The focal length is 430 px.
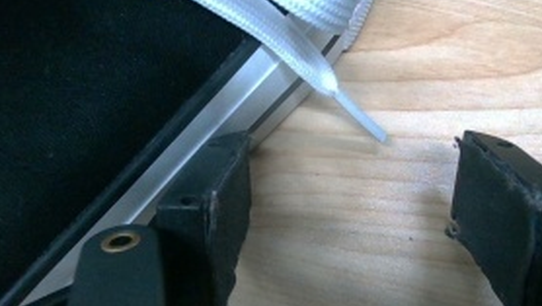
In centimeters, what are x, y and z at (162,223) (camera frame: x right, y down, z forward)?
(-1.6, 1.1, 6.6)

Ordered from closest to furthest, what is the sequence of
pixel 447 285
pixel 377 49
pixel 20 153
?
pixel 20 153
pixel 447 285
pixel 377 49

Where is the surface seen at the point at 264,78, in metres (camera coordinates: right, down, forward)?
(-0.001, -0.018, 0.101)

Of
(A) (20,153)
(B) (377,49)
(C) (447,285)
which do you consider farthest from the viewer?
(B) (377,49)

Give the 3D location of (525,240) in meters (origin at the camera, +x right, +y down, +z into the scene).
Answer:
(0.042, 0.014, 0.066)

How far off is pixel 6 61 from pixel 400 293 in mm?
91

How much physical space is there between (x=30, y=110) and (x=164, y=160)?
0.99 inches

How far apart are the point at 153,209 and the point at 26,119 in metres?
0.026

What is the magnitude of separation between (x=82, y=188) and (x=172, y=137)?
0.019 meters

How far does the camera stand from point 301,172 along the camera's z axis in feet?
0.377

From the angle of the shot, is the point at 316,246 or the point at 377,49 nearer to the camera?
the point at 316,246

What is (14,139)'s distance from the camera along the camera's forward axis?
0.071m

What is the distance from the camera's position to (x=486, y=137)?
3.42 inches

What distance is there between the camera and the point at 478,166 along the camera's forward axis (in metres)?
0.082

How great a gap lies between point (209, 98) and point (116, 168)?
0.024 m

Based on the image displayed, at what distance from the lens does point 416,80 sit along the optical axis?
0.414ft

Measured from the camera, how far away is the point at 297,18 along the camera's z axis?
0.102 m

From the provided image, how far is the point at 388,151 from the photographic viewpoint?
11.6 centimetres

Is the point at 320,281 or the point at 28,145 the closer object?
the point at 28,145

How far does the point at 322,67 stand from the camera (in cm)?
10.2

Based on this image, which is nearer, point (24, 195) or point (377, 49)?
point (24, 195)

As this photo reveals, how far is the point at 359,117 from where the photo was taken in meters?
0.113

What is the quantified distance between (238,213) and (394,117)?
0.061 metres
